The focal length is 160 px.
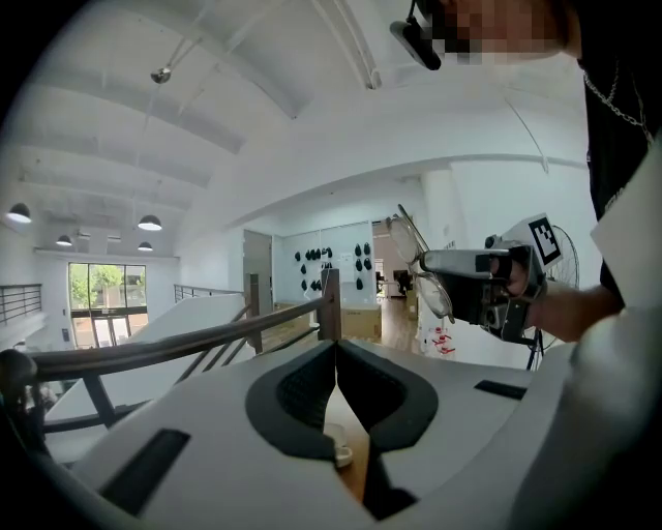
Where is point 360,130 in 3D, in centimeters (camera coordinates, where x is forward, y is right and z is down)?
(130.9, 28.5, -136.6)

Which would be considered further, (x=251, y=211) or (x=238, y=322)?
(x=251, y=211)

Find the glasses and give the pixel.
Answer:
(414,259)

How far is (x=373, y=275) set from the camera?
3.131m

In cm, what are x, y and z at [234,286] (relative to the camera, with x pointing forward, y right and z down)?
(284.6, -199.5, 45.9)

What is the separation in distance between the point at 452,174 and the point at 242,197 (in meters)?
2.690

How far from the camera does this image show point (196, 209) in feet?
10.699

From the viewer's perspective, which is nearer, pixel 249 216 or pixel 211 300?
pixel 211 300

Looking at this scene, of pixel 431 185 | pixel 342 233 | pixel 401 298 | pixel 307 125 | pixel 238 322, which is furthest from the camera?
pixel 401 298

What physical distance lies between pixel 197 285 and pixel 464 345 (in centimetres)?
537.9

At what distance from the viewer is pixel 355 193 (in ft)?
11.046

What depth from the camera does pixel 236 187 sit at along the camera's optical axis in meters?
2.275

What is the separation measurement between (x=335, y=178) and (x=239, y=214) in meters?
1.651

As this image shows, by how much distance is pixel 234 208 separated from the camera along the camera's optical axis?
225.1 cm

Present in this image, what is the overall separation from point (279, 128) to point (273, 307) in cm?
379.0

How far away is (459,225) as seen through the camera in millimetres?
1107

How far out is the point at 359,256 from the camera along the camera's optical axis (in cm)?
327.9

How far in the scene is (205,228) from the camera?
111.76 inches
